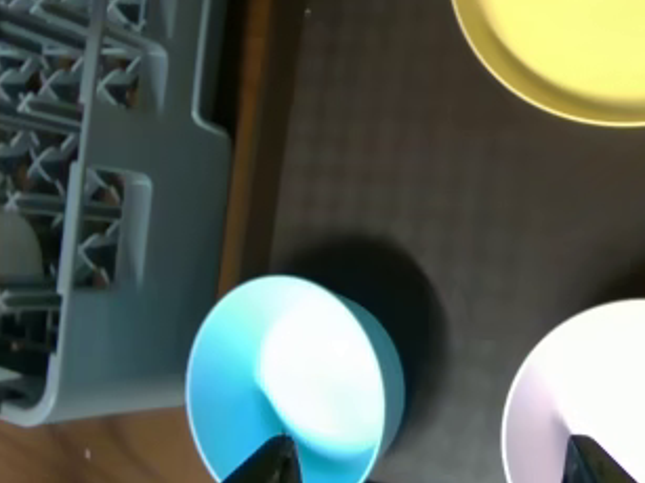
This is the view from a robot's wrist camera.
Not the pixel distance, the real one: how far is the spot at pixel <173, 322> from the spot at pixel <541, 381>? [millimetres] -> around 215 mm
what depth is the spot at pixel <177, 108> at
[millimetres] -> around 394 mm
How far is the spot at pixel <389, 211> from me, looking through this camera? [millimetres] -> around 366 mm
